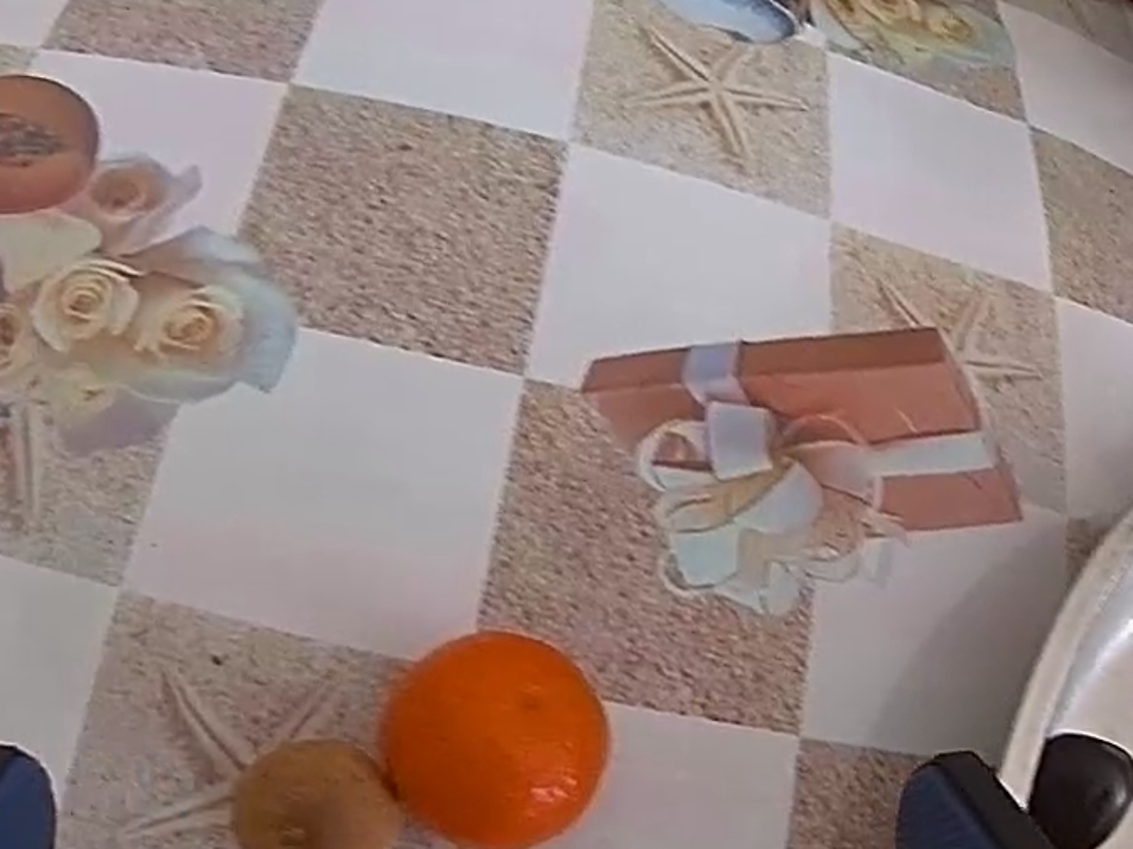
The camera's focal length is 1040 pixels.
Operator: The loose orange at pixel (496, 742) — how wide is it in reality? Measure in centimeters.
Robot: 3.6 centimeters.
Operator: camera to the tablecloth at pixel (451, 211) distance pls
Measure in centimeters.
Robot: 22.3 centimeters.
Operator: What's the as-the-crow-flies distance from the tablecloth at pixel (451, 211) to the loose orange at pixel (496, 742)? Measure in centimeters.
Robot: 11.9 centimeters.
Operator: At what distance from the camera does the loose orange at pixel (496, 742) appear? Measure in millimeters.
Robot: 155 millimeters.
